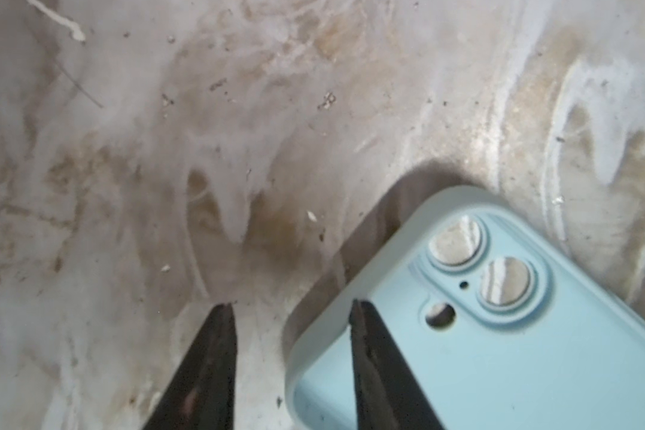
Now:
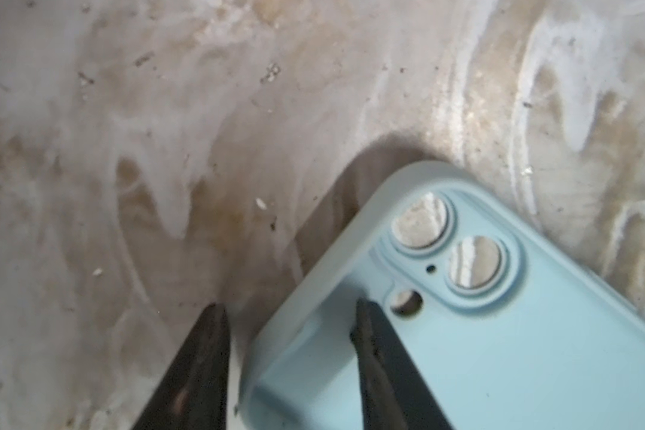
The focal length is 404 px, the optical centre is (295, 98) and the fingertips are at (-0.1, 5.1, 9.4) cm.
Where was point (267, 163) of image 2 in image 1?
[319, 180]
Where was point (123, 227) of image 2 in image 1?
[190, 230]
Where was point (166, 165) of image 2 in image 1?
[230, 178]
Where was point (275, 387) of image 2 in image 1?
[317, 382]
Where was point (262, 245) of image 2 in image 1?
[311, 253]
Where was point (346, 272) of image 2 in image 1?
[386, 282]
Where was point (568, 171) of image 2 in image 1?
[597, 202]
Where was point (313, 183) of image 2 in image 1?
[360, 200]
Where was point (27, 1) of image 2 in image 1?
[123, 32]
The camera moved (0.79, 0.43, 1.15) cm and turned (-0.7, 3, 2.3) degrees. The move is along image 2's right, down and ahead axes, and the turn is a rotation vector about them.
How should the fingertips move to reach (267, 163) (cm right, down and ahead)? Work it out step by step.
In image 1: (319, 180)
Lens distortion: small
With the camera's turn undone = (319, 180) rotated by (0.7, -3, -2.3) degrees = (301, 174)
Disparity in x = 301 - 267 = 34 px
Pixels from centre = 301 - 295 = 6 px
Depth = (focal length * move right - pixels from centre * move ahead) / disparity = (404 * 0.79 - 6 * 1.15) / 34 = (319.16 - 6.9) / 34 = 312.26 / 34 = 9.2 cm
Right of the camera = (x - centre x) * depth / focal length = (267 - 295) * 9.2 / 404 = -0.6 cm
Down from the camera = (y - centre y) * depth / focal length = (163 - 98) * 9.2 / 404 = 1.5 cm
Offset = (right, down, depth) - fingertips = (-0.6, 1.5, 9.2) - (-0.1, 5.1, 9.4) = (-0.5, -3.6, -0.2) cm
Is that point where the fingertips would close? no
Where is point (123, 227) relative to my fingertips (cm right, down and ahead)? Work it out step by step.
In image 1: (190, 230)
Lens distortion: small
With the camera's turn undone = (190, 230) rotated by (0.7, -3, -2.3) degrees = (173, 231)
Disparity in x = 173 - 123 = 50 px
Pixels from centre = 173 - 295 = -122 px
Depth = (focal length * move right - pixels from centre * move ahead) / disparity = (404 * 0.79 - (-122) * 1.15) / 50 = (319.16 - (-140.3)) / 50 = 459.46 / 50 = 9.2 cm
Right of the camera ~ -3.9 cm
Down from the camera ~ 2.7 cm
Offset = (right, down, depth) - fingertips = (-3.9, 2.7, 9.2) - (-0.1, 5.1, 9.4) = (-3.8, -2.4, -0.2) cm
Is that point where the fingertips would close? no
